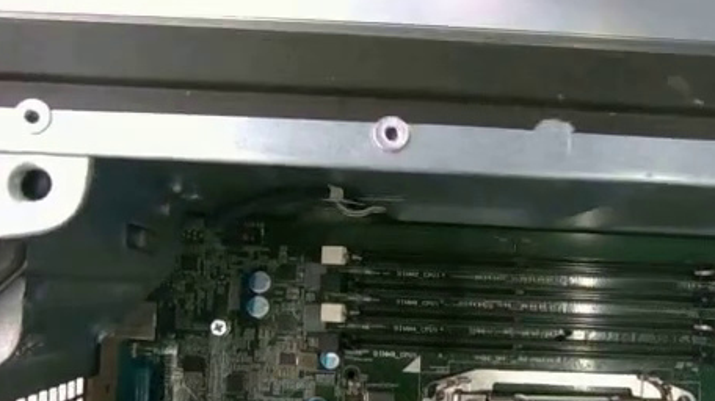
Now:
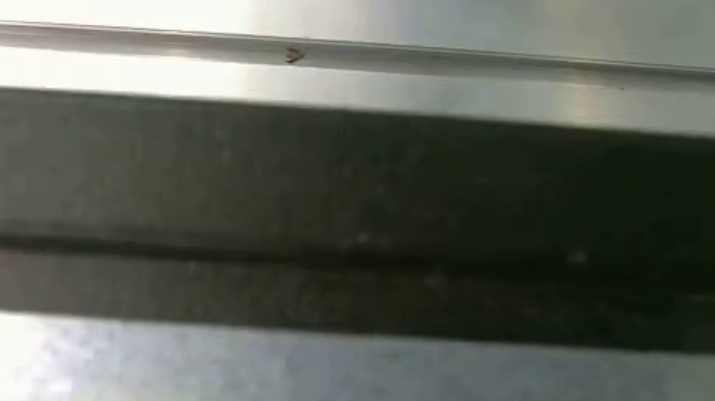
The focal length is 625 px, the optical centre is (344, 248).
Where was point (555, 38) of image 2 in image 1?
[712, 26]
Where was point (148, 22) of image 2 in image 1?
[389, 18]
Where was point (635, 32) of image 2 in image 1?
out of view
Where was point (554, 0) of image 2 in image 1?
out of view
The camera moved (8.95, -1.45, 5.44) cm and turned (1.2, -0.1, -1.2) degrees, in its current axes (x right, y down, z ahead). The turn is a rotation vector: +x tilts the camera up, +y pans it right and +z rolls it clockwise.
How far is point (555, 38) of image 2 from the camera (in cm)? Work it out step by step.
In image 1: (712, 26)
Lens distortion: small
Without the rotation = (712, 26) rotated by (-1.2, 0.1, 1.2) degrees = (715, 48)
Disparity in x = 715 - 555 = 160 px
Pixels from centre = 715 - 344 = 371 px
Depth = (focal length · move right - pixels from centre · move ahead) / disparity = (625 · 8.95 - 371 · 5.44) / 160 = (5593.75 - 2018.24) / 160 = 3575.51 / 160 = 22.3 cm
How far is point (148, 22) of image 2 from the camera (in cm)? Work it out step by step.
In image 1: (389, 18)
Lens distortion: small
Without the rotation = (389, 18) rotated by (-1.2, 0.1, 1.2) degrees = (394, 34)
Disparity in x = 394 - 148 = 246 px
Pixels from centre = 394 - 344 = 50 px
Depth = (focal length · move right - pixels from centre · move ahead) / disparity = (625 · 8.95 - 50 · 5.44) / 246 = (5593.75 - 272) / 246 = 5321.75 / 246 = 21.6 cm
